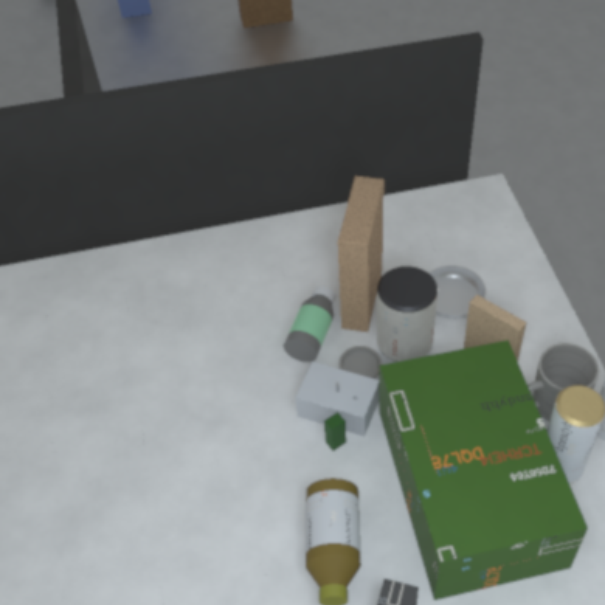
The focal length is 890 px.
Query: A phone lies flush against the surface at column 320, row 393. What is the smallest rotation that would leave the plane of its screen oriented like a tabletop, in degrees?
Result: 0
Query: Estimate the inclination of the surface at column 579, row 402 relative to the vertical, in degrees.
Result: 90
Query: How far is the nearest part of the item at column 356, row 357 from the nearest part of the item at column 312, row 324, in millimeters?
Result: 27
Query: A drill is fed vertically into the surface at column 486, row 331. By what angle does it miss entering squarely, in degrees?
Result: 90
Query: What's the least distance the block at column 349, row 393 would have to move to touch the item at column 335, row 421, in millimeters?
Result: 7
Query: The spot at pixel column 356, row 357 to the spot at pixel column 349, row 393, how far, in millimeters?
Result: 91
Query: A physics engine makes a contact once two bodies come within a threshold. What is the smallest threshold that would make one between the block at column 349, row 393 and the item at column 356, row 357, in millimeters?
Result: 10
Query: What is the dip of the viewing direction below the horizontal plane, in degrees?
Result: 50
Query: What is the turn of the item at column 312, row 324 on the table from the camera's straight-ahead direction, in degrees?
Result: 24
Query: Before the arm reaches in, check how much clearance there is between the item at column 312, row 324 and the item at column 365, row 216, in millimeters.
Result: 10
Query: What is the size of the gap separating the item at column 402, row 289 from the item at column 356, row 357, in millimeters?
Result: 8
